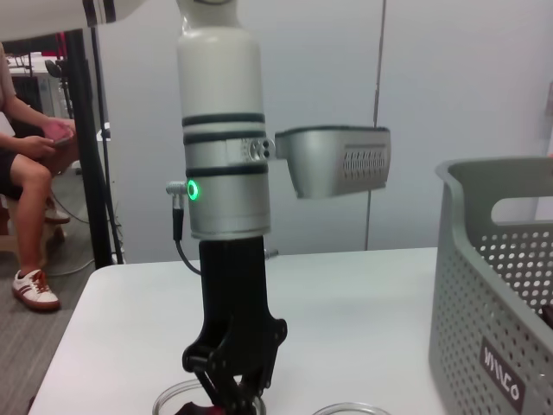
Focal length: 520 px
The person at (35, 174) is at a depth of 192.4 cm.
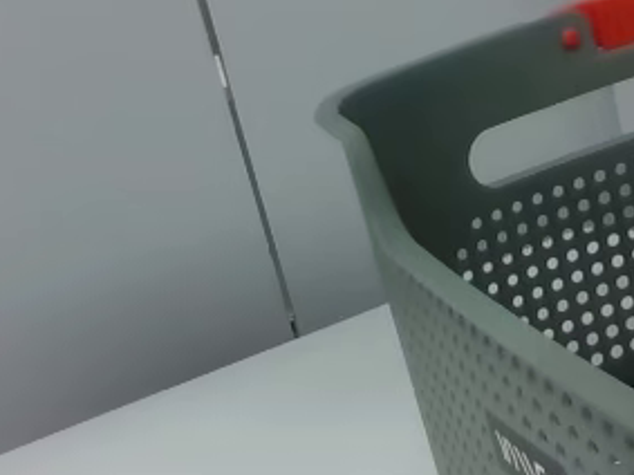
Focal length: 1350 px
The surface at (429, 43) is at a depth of 87.3 cm.
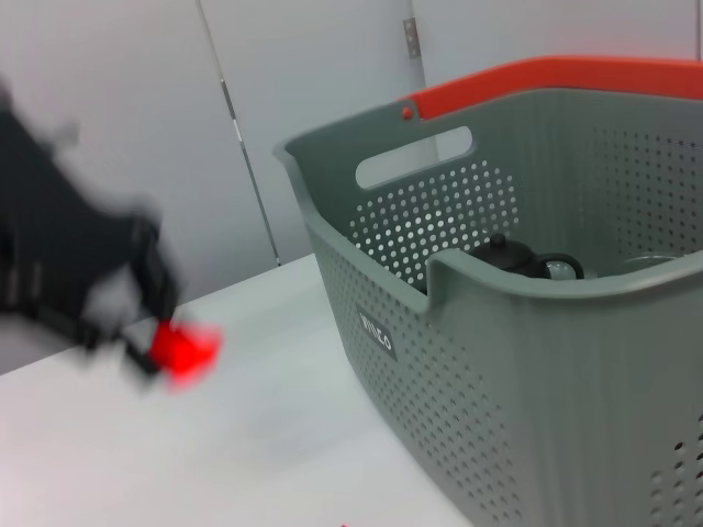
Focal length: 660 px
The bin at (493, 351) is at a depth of 27.1 cm.
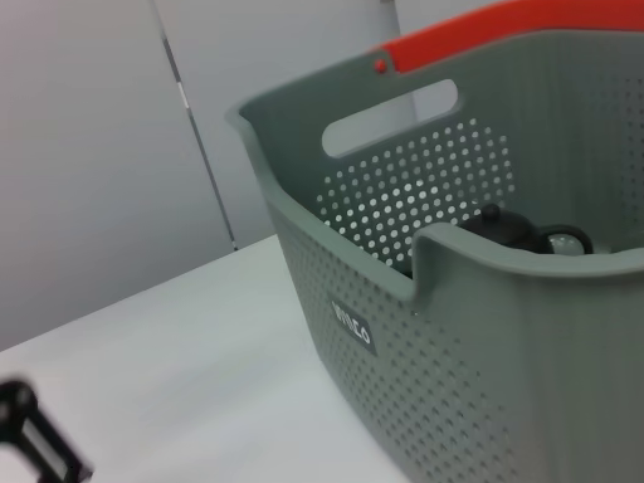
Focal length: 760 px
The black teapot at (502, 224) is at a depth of 54.6 cm.
